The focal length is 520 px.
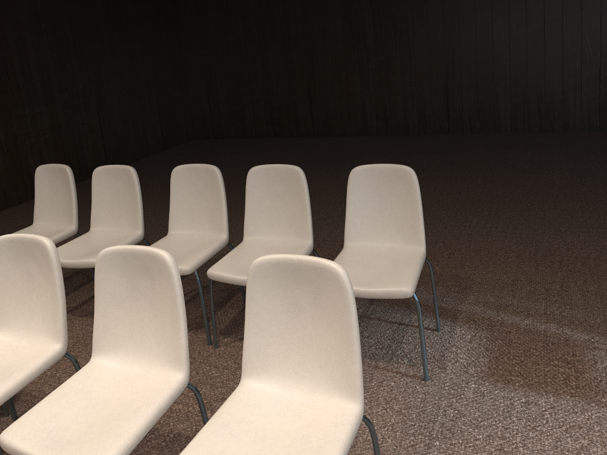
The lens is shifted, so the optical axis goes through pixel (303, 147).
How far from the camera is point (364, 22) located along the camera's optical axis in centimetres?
770

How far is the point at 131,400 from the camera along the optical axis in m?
1.74

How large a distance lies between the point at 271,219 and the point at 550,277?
5.73ft

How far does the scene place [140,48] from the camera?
8148 mm

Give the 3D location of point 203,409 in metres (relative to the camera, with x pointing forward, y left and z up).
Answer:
(1.86, 0.36, -0.94)

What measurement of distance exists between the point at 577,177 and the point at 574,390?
3.26 meters

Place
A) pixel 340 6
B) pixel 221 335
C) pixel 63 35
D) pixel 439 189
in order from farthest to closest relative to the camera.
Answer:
pixel 340 6, pixel 63 35, pixel 439 189, pixel 221 335

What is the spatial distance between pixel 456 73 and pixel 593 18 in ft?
5.87

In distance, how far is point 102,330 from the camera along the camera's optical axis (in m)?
1.98

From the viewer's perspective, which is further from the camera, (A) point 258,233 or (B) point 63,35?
(B) point 63,35

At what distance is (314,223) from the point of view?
4524mm

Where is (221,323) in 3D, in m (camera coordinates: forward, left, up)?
(3.05, 0.48, -1.04)

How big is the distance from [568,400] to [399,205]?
1.10 m

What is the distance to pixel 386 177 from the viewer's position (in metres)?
2.72

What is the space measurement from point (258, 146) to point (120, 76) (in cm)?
232

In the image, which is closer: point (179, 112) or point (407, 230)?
point (407, 230)

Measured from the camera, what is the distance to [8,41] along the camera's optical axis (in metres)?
6.11

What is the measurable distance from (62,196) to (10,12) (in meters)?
3.58

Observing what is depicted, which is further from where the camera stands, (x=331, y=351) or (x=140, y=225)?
(x=140, y=225)

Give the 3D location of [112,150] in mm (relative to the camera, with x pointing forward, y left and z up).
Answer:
(7599, 2787, -51)

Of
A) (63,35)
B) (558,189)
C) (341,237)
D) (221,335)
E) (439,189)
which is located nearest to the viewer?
(221,335)

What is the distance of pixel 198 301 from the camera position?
11.0 feet

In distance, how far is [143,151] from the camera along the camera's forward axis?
820 centimetres
